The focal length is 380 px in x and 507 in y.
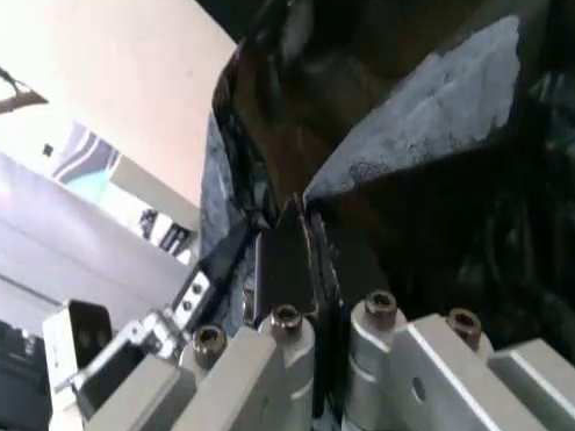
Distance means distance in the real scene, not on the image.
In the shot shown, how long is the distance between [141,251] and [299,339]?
143.1 cm

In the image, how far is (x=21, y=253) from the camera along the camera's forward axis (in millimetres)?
1154

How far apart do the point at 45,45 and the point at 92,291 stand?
0.816 meters

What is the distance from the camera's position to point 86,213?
1.312m

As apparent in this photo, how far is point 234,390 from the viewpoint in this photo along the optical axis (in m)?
0.069

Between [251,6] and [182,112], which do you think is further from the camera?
[182,112]

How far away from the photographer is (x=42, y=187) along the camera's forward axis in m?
1.231

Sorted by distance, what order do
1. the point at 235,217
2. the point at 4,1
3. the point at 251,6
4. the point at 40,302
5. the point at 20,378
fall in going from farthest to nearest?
the point at 20,378
the point at 40,302
the point at 4,1
the point at 251,6
the point at 235,217

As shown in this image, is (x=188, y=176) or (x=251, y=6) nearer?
(x=251, y=6)

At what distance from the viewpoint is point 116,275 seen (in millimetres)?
1326

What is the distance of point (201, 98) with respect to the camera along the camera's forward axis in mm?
641

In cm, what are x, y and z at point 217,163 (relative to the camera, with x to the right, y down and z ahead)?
(-4.1, -2.3, 22.3)

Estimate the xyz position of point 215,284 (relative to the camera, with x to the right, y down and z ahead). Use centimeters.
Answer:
(-4.2, 3.0, 21.9)

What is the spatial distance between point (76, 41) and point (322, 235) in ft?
2.105

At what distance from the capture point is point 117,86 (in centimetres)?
65.8

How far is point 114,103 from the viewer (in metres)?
0.692

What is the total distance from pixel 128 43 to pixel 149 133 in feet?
0.545

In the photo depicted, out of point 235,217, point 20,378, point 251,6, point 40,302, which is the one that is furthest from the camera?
point 20,378

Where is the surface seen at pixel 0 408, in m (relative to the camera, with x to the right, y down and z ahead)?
(-2.207, 1.114, 2.773)

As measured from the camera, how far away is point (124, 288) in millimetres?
1340

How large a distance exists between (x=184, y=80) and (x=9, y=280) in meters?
0.909

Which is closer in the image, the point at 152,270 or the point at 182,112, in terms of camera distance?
the point at 182,112

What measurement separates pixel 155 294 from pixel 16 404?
2.338 metres
